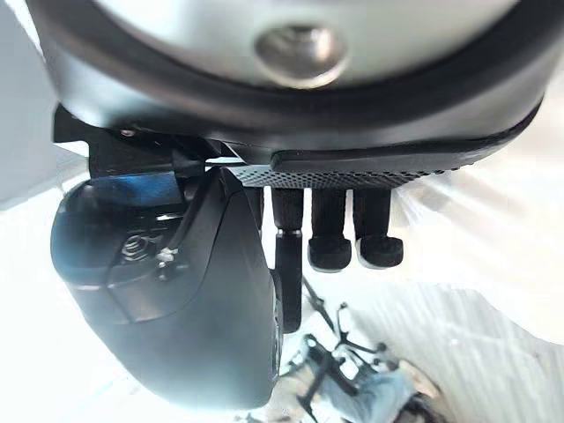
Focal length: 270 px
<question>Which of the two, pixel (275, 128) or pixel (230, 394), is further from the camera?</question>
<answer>Pixel (230, 394).</answer>
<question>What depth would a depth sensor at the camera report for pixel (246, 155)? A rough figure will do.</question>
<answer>68 millimeters.</answer>
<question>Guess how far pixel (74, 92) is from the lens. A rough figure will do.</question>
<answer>48 millimeters.</answer>
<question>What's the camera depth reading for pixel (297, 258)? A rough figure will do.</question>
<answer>140 millimeters.</answer>
